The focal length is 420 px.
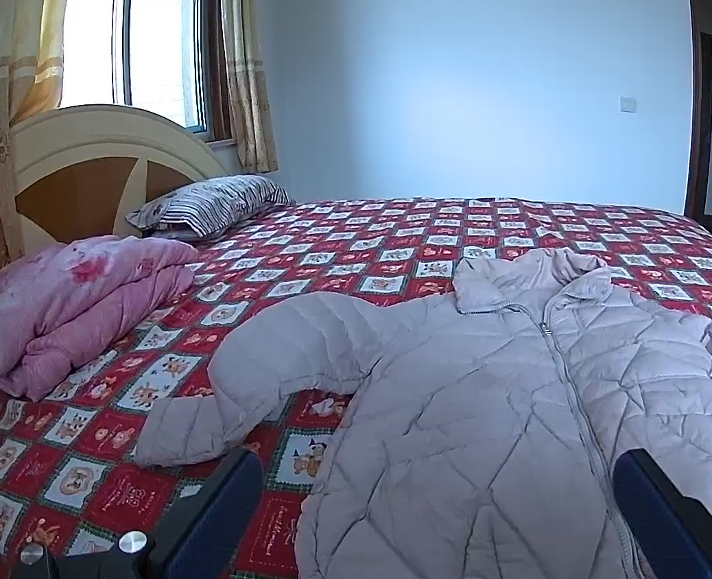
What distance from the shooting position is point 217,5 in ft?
5.47

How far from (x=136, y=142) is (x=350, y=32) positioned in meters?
1.40

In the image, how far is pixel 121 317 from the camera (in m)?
0.73

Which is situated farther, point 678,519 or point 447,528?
point 447,528

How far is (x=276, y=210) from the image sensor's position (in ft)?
5.42

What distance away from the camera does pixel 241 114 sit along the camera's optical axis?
195.1cm

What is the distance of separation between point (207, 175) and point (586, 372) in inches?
67.71

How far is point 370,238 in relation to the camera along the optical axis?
112.5 centimetres

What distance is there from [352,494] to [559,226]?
106.2 cm

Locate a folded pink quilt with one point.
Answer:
[62, 311]

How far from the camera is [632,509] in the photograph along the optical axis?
0.260ft

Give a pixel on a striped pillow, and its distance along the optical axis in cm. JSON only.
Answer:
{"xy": [213, 204], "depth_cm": 134.1}

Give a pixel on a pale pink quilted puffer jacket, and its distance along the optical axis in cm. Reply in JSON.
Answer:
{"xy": [501, 420], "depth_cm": 37.8}

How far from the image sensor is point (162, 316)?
0.80 meters

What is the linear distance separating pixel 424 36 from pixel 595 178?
124.9 cm

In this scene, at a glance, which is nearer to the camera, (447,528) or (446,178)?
(447,528)

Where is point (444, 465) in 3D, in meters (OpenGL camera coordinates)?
(0.073, -0.151, -0.335)

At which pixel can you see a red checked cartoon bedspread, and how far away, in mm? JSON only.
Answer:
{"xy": [570, 228], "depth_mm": 1096}

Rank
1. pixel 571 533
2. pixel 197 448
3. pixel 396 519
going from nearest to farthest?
pixel 571 533 → pixel 396 519 → pixel 197 448

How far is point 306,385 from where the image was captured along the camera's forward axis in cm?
42.7

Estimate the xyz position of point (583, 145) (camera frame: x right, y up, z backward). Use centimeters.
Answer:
(121.8, 84.0, -200.6)
